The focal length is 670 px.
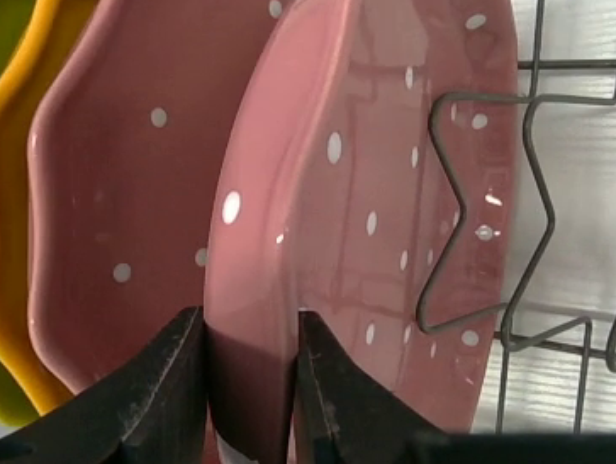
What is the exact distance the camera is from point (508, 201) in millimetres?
264

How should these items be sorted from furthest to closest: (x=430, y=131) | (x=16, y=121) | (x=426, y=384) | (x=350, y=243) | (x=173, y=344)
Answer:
(x=426, y=384) > (x=430, y=131) > (x=350, y=243) > (x=16, y=121) > (x=173, y=344)

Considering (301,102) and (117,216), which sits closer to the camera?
(301,102)

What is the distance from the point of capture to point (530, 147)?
0.276 meters

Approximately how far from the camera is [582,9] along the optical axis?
0.264 metres

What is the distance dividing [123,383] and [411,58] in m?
0.150

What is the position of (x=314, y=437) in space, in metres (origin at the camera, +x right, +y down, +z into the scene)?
(0.001, 0.025, 0.079)

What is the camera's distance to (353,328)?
213 mm

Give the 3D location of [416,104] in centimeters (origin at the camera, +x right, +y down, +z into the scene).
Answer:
(3.5, -4.1, 21.9)

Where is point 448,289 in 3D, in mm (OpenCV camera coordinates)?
(54, 22, 260)

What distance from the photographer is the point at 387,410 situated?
88mm

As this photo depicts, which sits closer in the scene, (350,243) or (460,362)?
(350,243)

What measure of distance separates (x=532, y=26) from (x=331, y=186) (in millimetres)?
137

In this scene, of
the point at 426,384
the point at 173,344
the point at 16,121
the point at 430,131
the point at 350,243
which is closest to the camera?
the point at 173,344

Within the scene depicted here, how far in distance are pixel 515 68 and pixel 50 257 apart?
0.170m

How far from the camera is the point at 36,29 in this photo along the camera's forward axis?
17.4cm

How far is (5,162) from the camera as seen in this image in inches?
6.69

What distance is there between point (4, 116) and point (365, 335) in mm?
128

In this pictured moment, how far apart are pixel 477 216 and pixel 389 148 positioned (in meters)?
0.068

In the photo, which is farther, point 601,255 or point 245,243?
point 601,255

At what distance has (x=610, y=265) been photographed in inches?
10.72

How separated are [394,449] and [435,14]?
0.171m

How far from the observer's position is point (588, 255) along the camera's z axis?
0.904 ft
